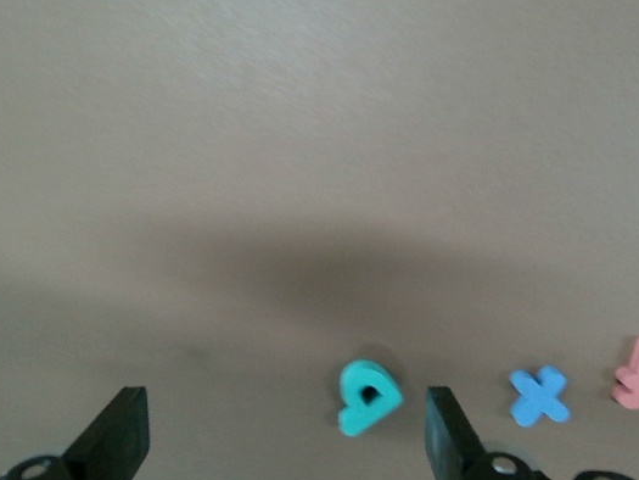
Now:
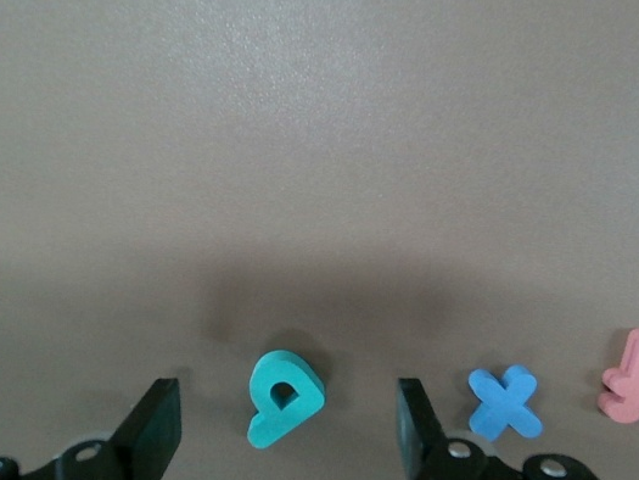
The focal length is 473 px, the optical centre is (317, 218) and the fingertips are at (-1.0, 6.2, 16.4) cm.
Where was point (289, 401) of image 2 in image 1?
[373, 400]
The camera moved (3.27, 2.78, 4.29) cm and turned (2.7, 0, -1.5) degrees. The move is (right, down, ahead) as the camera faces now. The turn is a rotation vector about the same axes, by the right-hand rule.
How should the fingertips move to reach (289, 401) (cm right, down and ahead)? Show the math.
Match in image 1: (373, 400)
Lens distortion: small
Corrected for the turn = (373, 400) rotated by (-2.7, 0, 1.5) degrees = (369, 428)
Shift in x = 369 − 289 = 80 px
Pixels from centre = 369 − 317 = 52 px
Depth = (focal length × move right − pixels from centre × move ahead) / shift = (473 × 3.27 − 52 × 4.29) / 80 = (1546.71 − 223.08) / 80 = 1323.63 / 80 = 16.5 cm
Right of the camera = (x − centre x) × depth / focal length = (289 − 317) × 16.5 / 473 = -1.0 cm
Down from the camera = (y − centre y) × depth / focal length = (401 − 218) × 16.5 / 473 = 6.4 cm
Offset = (right, down, depth) − fingertips = (-1.0, 6.4, 16.5) − (-1.0, 6.2, 16.4) = (0.0, 0.2, 0.1) cm
Between the fingers? yes
